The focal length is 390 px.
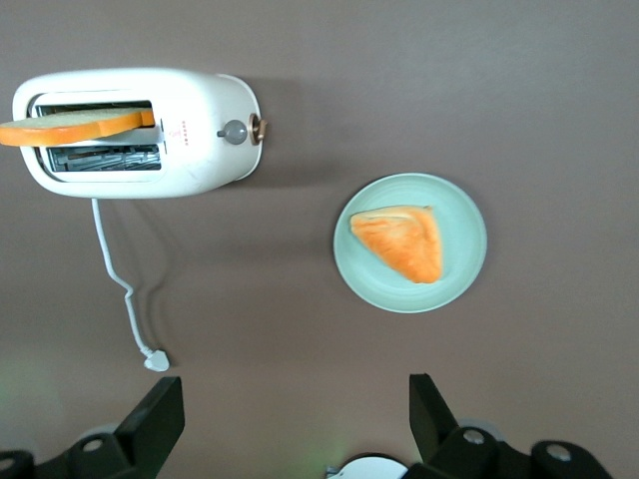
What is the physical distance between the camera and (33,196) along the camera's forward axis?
0.602 m

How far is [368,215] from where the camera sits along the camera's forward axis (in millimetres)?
516

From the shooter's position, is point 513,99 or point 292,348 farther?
point 292,348

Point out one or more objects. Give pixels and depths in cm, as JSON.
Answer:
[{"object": "toaster button", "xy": [236, 133], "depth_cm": 38.2}]

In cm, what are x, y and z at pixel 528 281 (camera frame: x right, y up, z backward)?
(28.4, -5.8, -53.0)

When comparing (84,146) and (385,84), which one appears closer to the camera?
(84,146)

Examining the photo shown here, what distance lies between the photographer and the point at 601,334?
539 mm

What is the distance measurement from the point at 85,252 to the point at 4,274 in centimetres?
17.3

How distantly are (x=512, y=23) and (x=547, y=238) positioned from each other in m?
0.269

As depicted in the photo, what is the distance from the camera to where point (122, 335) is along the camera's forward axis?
2.170 feet

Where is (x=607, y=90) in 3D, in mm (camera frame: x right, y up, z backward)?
(332, 176, -446)

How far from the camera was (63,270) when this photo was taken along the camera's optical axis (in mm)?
638

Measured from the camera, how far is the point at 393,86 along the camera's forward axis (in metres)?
0.479

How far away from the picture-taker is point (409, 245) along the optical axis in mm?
494

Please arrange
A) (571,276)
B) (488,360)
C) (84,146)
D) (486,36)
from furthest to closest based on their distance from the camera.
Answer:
1. (488,360)
2. (571,276)
3. (486,36)
4. (84,146)

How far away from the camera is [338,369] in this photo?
61.9 centimetres

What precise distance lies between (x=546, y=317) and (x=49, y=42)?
79.3 centimetres

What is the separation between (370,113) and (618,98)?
0.949 ft
